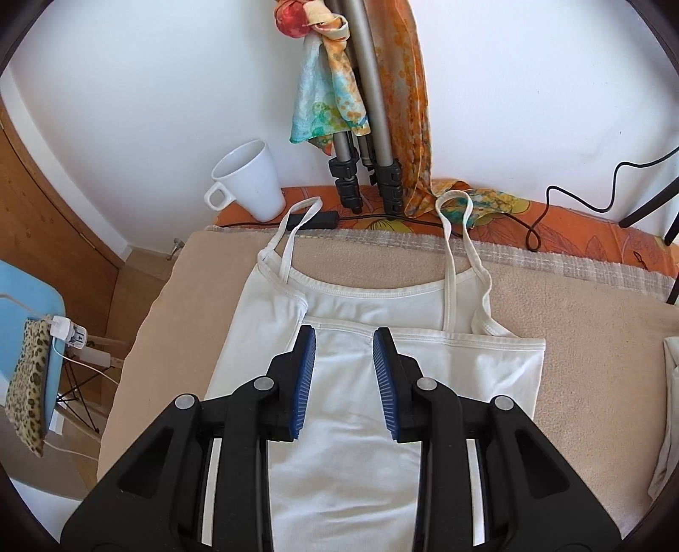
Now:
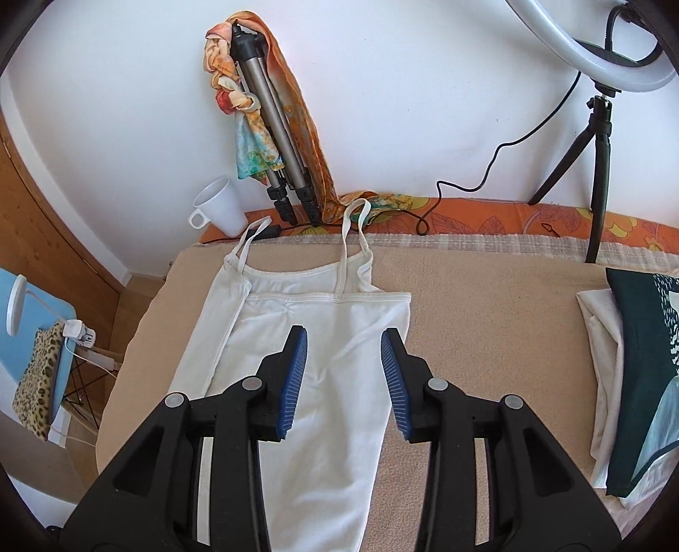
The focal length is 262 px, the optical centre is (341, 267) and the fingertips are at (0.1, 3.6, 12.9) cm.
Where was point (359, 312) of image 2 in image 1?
[488, 365]
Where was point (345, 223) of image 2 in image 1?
[445, 224]
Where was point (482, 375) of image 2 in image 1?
[596, 431]
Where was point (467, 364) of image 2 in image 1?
[586, 422]
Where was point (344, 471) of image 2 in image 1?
out of view
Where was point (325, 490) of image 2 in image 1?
out of view
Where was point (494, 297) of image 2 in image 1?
[609, 341]
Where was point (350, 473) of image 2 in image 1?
out of view
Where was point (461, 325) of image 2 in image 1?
[582, 375]
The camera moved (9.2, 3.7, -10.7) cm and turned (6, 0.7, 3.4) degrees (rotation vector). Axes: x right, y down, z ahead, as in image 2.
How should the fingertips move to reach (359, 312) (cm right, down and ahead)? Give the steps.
Match in image 1: (488, 365)
Lens distortion: too large to triangulate
Estimated depth ≈ 26.3 cm
Right of the camera = (x - centre x) * depth / focal length = (359 - 341) * 26.3 / 262 = 1.8 cm
Down from the camera = (y - centre y) * depth / focal length = (312 - 267) * 26.3 / 262 = 4.5 cm
From the fingertips = (right, down, depth) - fingertips = (1.8, 4.5, 26.3) - (0.1, 3.6, 12.9) = (1.7, 0.9, 13.4) cm
Between the fingers? no
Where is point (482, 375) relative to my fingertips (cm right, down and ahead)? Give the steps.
Match in image 1: (596, 431)
Lens distortion: too large to triangulate
Estimated depth ≈ 19.5 cm
Right of the camera ≈ 12.6 cm
Down from the camera ≈ 9.6 cm
From the fingertips = (right, down, depth) - fingertips = (12.6, 9.6, 19.5) - (0.1, 3.6, 12.9) = (12.5, 6.0, 6.6) cm
Between the fingers? no
